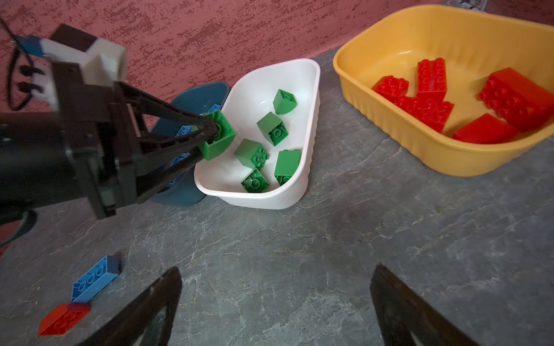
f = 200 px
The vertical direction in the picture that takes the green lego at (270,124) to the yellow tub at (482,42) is up.
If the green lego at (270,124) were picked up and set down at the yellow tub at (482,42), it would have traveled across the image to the right.
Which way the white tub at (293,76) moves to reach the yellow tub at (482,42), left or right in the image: right.
